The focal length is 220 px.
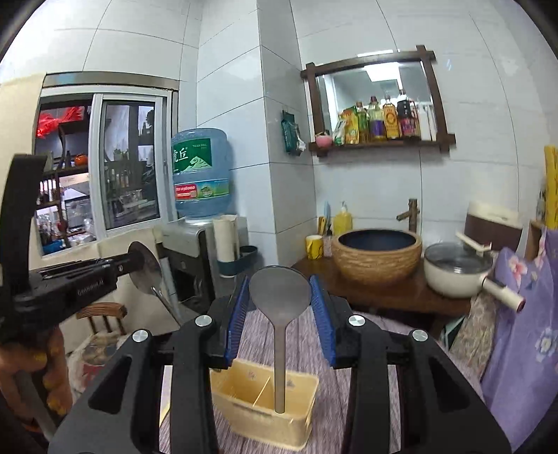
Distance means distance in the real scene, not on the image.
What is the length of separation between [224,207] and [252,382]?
778mm

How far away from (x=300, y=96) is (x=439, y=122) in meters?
0.75

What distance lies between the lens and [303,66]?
104.8cm

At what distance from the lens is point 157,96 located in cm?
86.0

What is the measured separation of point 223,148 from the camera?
0.88 m

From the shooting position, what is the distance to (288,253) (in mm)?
1010

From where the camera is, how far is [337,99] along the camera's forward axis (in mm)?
1010

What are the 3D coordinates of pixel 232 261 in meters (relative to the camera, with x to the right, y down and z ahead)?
(-0.180, 0.132, 0.813)

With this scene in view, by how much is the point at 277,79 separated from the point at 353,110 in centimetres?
39.9

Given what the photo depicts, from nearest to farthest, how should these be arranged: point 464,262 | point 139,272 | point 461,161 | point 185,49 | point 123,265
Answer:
point 123,265
point 139,272
point 464,262
point 461,161
point 185,49

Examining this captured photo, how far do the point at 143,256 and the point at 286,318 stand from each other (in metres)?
0.16

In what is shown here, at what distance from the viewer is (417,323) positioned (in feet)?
1.96

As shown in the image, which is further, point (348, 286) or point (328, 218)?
point (328, 218)

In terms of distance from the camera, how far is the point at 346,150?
1.05m

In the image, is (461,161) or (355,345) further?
(461,161)

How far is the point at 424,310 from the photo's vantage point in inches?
21.72

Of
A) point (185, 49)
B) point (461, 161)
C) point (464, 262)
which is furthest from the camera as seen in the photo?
point (185, 49)

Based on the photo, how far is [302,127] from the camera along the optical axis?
1070 mm

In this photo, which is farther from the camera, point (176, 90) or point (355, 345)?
point (176, 90)

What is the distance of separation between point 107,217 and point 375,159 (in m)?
1.33

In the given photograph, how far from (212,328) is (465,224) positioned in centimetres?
116.6

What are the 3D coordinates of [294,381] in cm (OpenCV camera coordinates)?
(2.1, 21.0, 23.9)

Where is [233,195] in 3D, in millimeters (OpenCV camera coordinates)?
(-214, -150, 1011)
